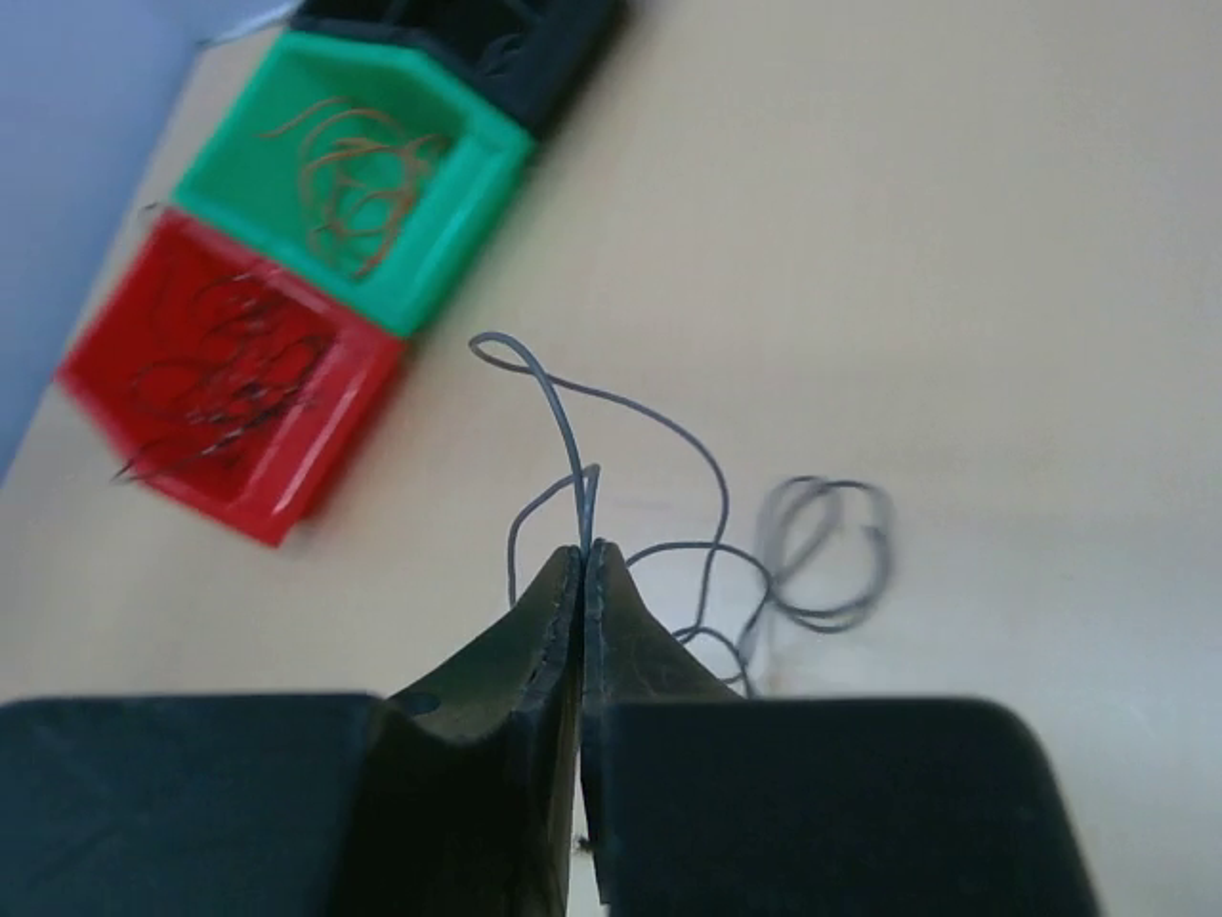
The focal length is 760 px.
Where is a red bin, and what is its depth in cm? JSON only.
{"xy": [231, 383], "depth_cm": 45.4}
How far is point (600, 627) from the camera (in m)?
0.10
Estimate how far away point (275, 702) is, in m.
0.03
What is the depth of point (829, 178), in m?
0.32
